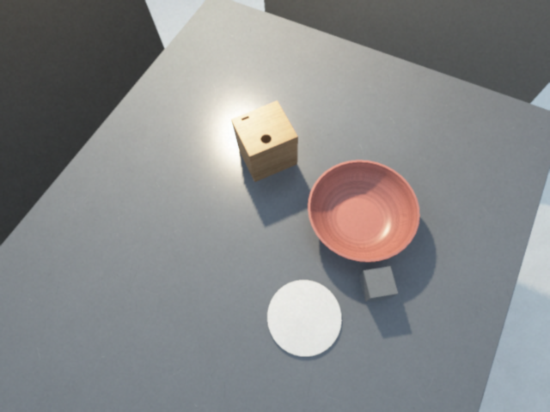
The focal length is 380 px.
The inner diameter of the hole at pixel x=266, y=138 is 1.6cm.
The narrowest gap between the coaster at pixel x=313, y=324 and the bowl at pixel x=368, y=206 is 5.2cm.
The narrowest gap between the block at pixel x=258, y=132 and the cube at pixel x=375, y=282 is 20.2cm.
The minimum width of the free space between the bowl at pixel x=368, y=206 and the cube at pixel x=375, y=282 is 1.0cm.
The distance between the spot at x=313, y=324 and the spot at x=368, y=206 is 19.4cm.
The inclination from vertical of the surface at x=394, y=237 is 45 degrees.
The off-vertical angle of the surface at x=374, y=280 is 90 degrees.
